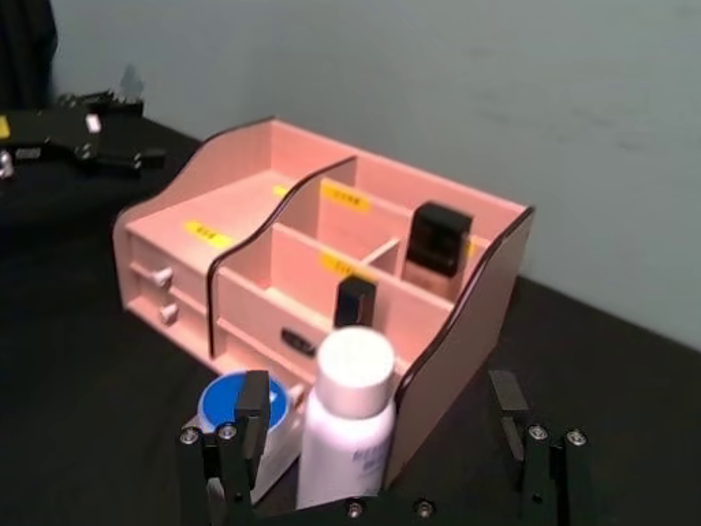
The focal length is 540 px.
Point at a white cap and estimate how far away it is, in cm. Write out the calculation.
Position in the image: (354, 357)
Edges: (351, 418), (358, 327)
Apparent size = √((358 − 351)² + (418 − 327)²) = 91 px
Actual size ≈ 4.1 cm
Depth = focal length × actual size ÷ apparent size = 540 × 4.1 ÷ 91 = 24.3 cm
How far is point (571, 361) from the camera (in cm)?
46.6
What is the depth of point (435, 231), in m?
0.365
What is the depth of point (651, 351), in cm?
48.9
